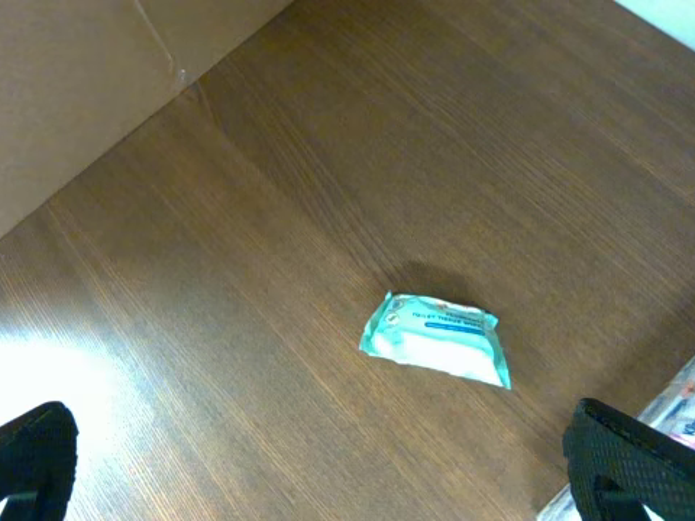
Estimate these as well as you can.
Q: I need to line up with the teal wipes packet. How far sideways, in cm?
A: My estimate is 8cm to the right.
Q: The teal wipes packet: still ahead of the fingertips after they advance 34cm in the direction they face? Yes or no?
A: no
